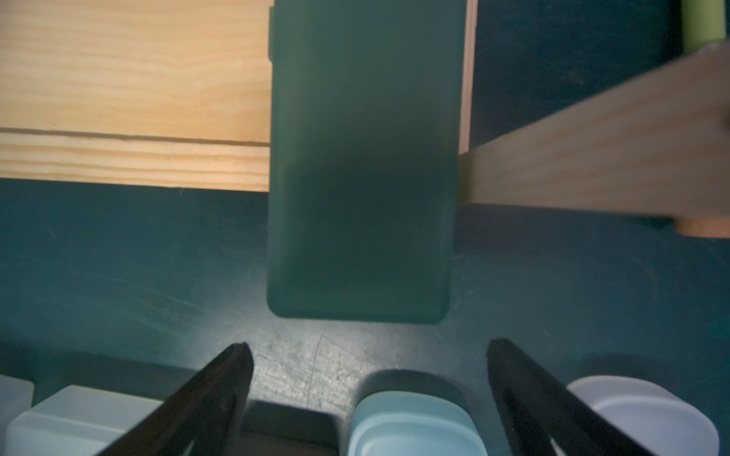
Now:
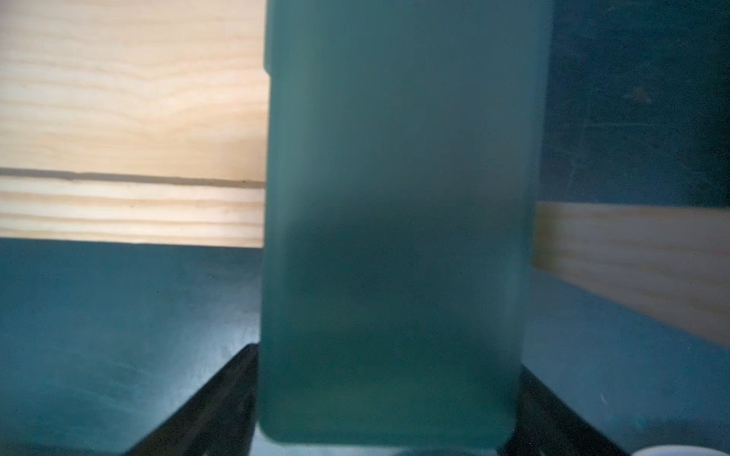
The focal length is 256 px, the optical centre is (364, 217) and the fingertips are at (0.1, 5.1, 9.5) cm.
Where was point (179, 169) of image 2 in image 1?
[201, 133]
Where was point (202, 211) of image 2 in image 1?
[219, 163]
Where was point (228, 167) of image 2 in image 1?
[237, 131]
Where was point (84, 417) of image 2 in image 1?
[128, 334]
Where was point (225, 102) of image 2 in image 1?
[236, 83]
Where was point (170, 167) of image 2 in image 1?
[195, 131]
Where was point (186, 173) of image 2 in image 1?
[206, 136]
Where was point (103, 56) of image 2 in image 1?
[149, 49]
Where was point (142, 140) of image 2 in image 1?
[175, 112]
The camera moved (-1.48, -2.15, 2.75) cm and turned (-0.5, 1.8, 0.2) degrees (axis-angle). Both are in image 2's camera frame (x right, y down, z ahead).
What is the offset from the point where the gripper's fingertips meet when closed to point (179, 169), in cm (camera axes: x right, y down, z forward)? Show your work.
Match in image 1: (201, 133)
Lens distortion: small, but non-square pixels can throw off triangulation
Depth by eye ≈ 8.9 cm
Right of the camera ≈ -6.4 cm
Down from the camera ≈ -1.5 cm
From the fingertips = (right, down, depth) - fingertips = (-6.4, -1.5, 8.9) - (0.1, 5.1, 9.5) = (-6.5, -6.6, -0.6) cm
Between the fingers? no
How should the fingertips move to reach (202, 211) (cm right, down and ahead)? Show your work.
Match in image 1: (219, 163)
Lens distortion: small, but non-square pixels can throw off triangulation
Depth by eye ≈ 8.5 cm
Right of the camera = (x - centre x) * depth / focal length = (202 - 364) * 8.5 / 256 = -5.4 cm
Down from the camera = (y - centre y) * depth / focal length = (211 - 217) * 8.5 / 256 = -0.2 cm
From the fingertips = (right, down, depth) - fingertips = (-5.4, -0.2, 8.5) - (0.1, 5.1, 9.5) = (-5.5, -5.3, -1.0) cm
Between the fingers? no
